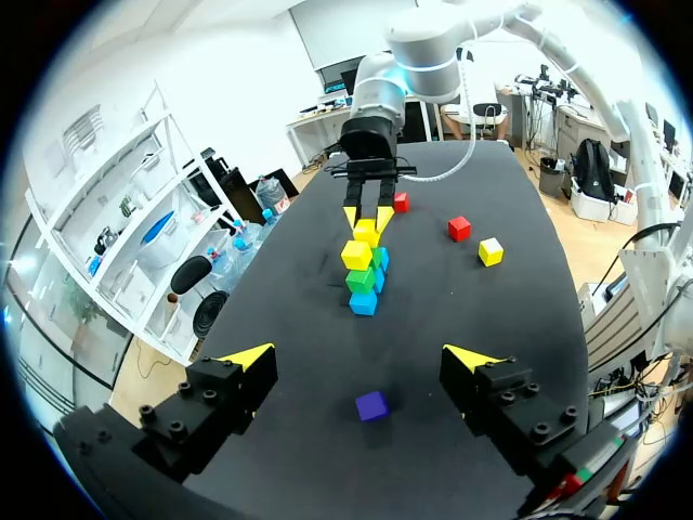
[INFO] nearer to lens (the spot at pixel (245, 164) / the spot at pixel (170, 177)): The spot at pixel (170, 177)
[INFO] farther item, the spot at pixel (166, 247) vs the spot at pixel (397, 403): The spot at pixel (166, 247)
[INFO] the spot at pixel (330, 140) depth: 10.4 ft
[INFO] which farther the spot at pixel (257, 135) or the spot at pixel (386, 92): The spot at pixel (257, 135)
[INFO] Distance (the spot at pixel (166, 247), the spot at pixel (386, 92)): 4.7 ft
